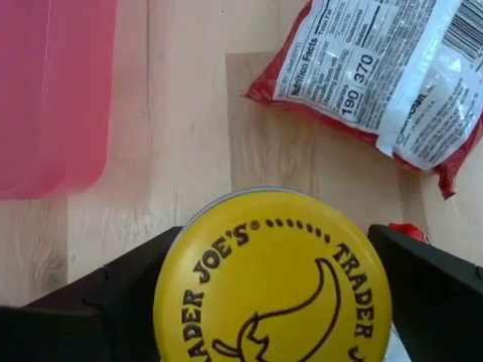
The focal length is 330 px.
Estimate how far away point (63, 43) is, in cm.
18.1
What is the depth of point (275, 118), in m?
0.178
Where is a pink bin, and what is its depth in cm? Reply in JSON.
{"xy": [21, 50], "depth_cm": 18.1}
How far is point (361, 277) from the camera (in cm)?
7.2
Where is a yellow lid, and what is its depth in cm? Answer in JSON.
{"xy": [272, 295], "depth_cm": 7.0}
